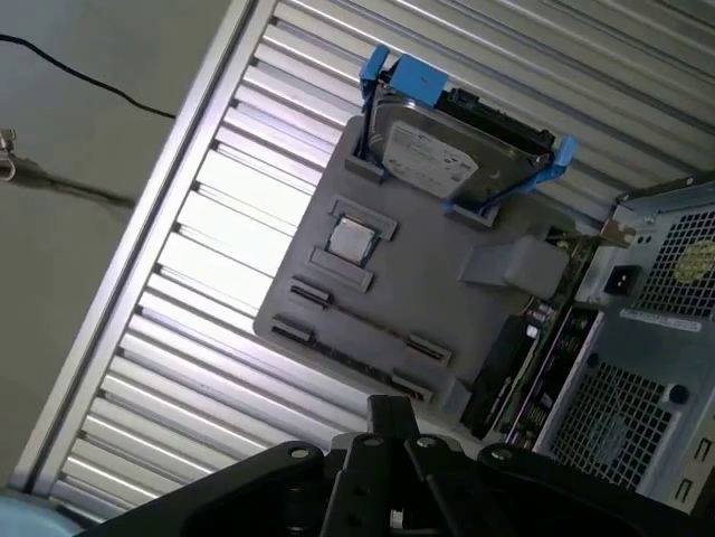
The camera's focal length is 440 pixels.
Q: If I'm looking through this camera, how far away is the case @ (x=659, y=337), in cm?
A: 26.3 cm.
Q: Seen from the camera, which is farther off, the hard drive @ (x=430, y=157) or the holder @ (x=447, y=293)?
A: The holder.
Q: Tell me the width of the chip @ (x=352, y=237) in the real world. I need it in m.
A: 0.034 m.
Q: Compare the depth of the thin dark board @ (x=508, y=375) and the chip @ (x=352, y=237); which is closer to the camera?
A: The thin dark board.
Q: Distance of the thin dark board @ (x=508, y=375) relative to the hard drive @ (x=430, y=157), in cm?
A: 15.8 cm.
